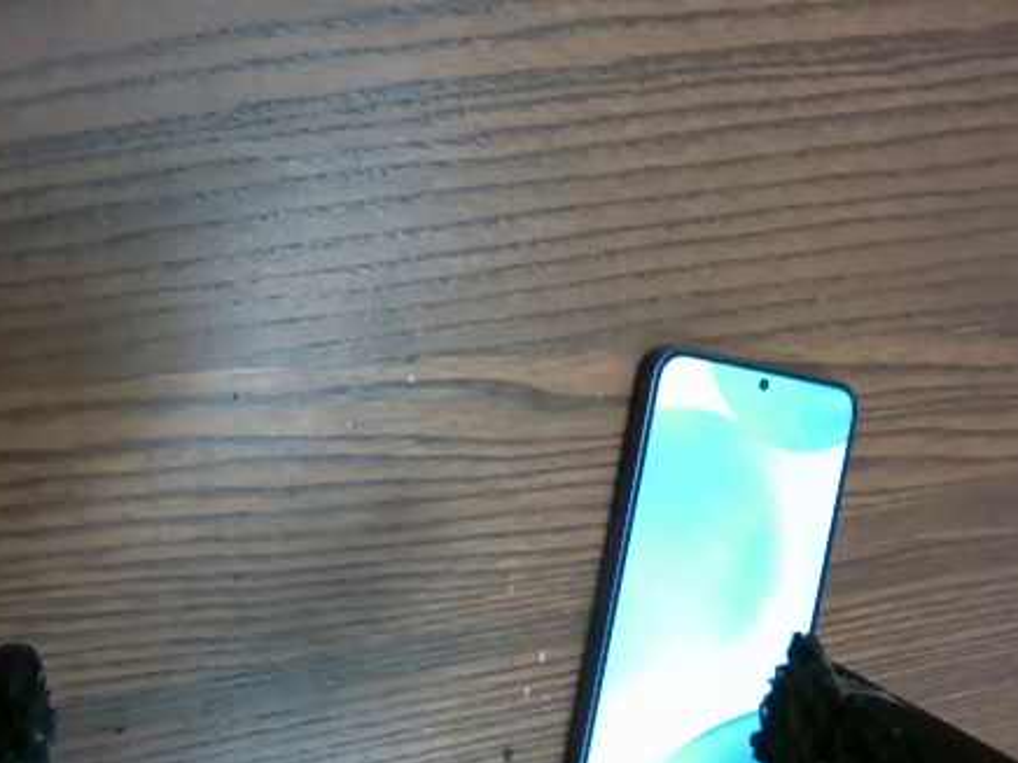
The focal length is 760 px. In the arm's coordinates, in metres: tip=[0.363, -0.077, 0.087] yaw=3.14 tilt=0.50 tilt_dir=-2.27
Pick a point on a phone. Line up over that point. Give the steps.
Phone: pixel (713, 584)
Spot straight below the gripper: (288, 530)
Error right in the image ≈ 0.121 m
Error up in the image ≈ -0.023 m
Image right, in the arm's axes = (cos(yaw), sin(yaw)) = (cos(3.14), sin(3.14)) = (-1.000, 0.002)
Image up, in the arm's axes = (-sin(yaw), cos(yaw)) = (-0.002, -1.000)
Move = error right × image right + error up × image up = 0.121 × (-1.000, 0.002) + (-0.023) × (-0.002, -1.000) = (-0.121, 0.023) m
Goal = tip + move = (0.363, -0.077) + (-0.121, 0.023) = (0.242, -0.054) m
Distance to move = √((-0.121)² + 0.023²) = 0.123 m
Lined up to begin with (within 0.02 m)? 0.123 ≥ 0.02, so no
